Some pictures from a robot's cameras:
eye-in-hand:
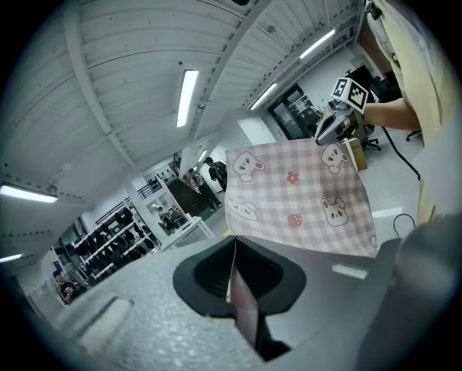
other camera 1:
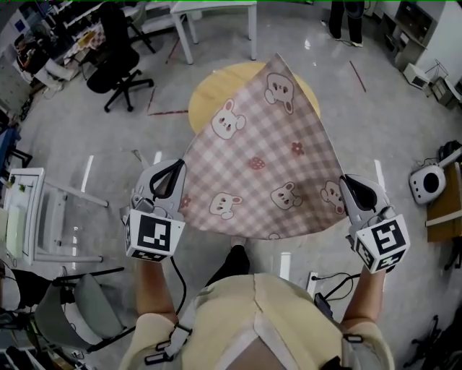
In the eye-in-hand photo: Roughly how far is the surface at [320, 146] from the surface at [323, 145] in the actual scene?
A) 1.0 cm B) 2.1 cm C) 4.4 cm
A
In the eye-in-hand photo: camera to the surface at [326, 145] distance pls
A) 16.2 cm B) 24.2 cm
B
